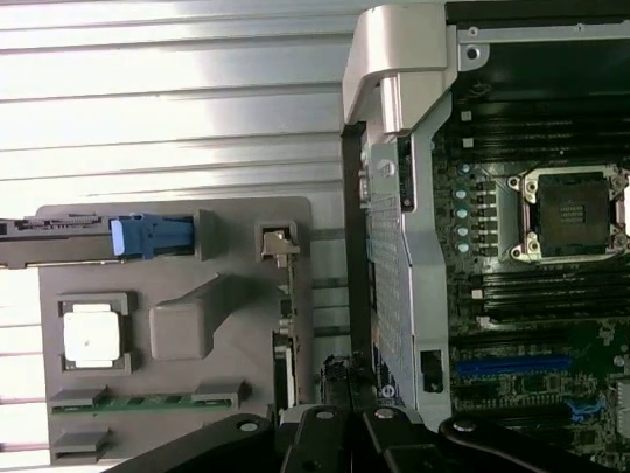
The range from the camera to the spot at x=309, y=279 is 374 millimeters.
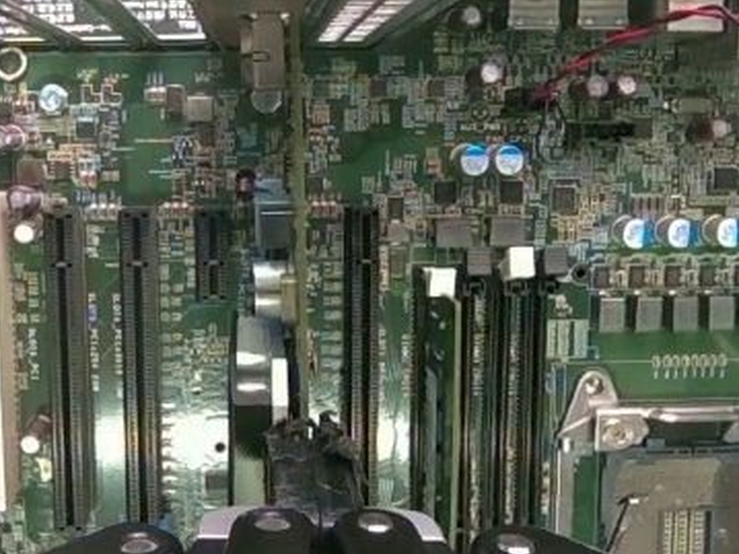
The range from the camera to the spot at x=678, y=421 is 248 millimeters.
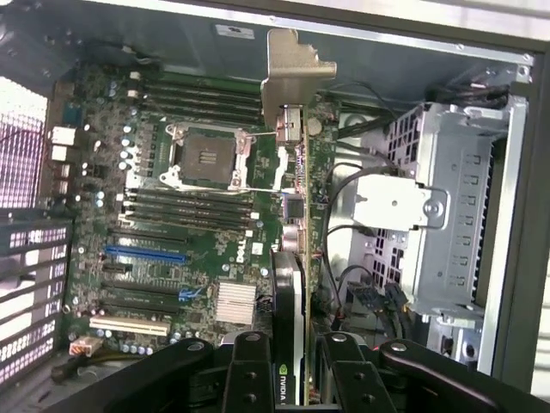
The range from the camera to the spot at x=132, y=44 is 327 millimeters.
